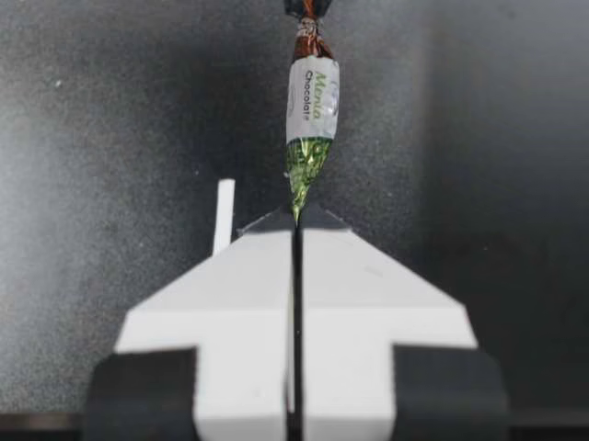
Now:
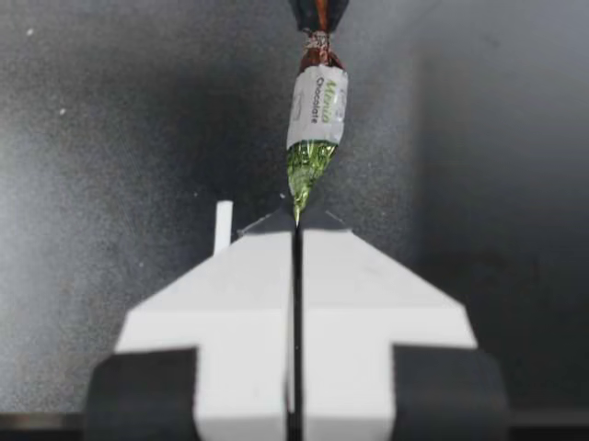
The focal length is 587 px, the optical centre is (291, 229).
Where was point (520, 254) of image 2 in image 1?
[528, 238]
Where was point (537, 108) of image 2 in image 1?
[553, 85]
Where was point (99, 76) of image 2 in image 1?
[96, 46]
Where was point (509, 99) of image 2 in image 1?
[524, 75]
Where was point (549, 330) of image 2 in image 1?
[554, 315]
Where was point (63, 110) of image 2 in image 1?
[58, 82]
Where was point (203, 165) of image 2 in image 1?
[205, 142]
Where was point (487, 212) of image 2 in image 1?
[496, 194]
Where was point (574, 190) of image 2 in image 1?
[587, 172]
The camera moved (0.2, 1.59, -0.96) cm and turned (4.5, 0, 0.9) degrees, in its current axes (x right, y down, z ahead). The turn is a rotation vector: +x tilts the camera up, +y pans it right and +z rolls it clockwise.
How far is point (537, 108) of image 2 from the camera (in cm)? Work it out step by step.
Same point in image 1: (553, 85)
Lens distortion: small
Without the rotation = (553, 85) rotated by (-4.5, 0, -0.9) degrees = (547, 129)
Parallax in y = 129 - 108 = 21 px
Pixels from centre = 129 - 229 = -100 px
Depth = (focal length × move down - pixels from centre × move ahead) / parallax = (587 × 1.59 - (-100) × (-0.96)) / 21 = (933.33 - 96) / 21 = 837.33 / 21 = 39.9 cm
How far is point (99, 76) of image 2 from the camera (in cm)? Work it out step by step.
Same point in image 1: (96, 46)
Lens distortion: small
Without the rotation = (96, 46) rotated by (-4.5, 0, -0.9) degrees = (98, 98)
Parallax in y = 98 - 76 = 22 px
Pixels from centre = 98 - 229 = -131 px
Depth = (focal length × move down - pixels from centre × move ahead) / parallax = (587 × 1.59 - (-131) × (-0.96)) / 22 = (933.33 - 125.76) / 22 = 807.57 / 22 = 36.7 cm
